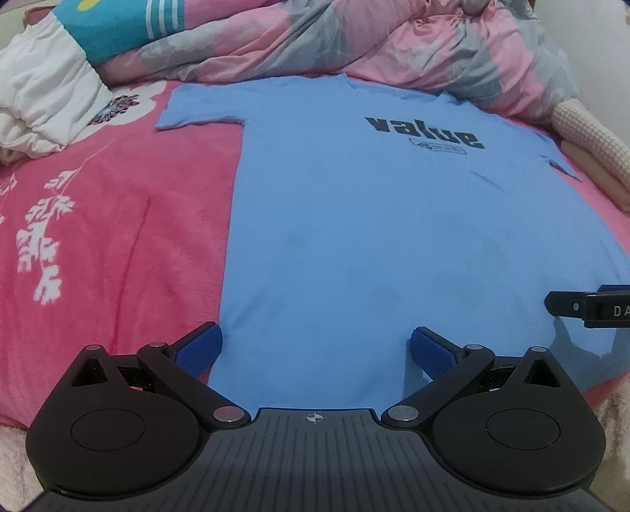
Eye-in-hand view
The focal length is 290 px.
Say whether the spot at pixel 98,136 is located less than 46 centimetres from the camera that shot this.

Yep

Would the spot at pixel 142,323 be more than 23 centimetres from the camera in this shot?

Nope

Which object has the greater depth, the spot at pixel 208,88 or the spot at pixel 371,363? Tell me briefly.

The spot at pixel 208,88 is further away.

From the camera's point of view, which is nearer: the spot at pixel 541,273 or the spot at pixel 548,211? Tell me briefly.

The spot at pixel 541,273 sits closer.

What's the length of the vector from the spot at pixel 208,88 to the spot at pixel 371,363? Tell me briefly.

Straight line: 46.5 centimetres.

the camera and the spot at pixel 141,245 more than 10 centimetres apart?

Yep

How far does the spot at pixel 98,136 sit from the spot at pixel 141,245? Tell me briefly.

That's roughly 27.4 centimetres.

